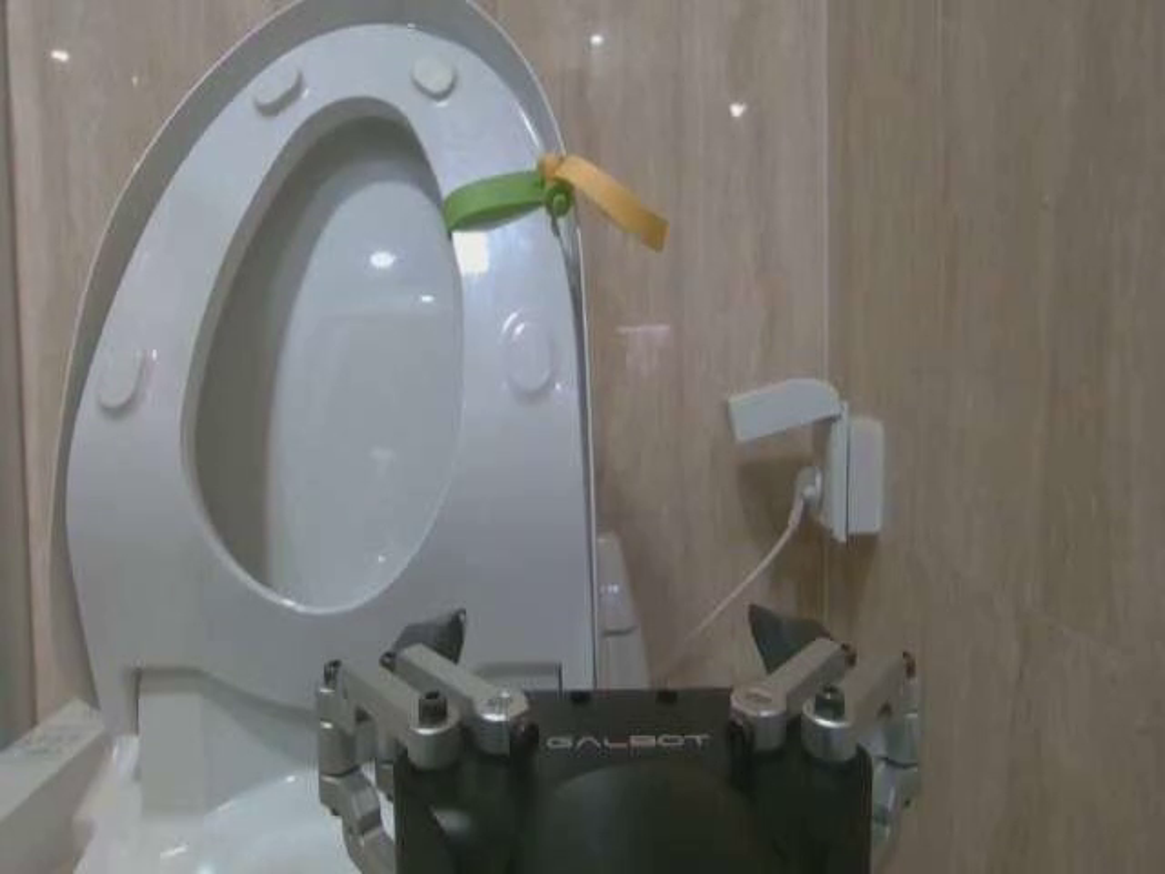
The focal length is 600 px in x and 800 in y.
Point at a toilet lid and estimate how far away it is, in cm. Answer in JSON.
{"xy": [324, 437], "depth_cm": 49.5}
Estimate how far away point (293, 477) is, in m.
0.49
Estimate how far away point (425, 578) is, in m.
0.41
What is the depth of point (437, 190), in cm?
46.2
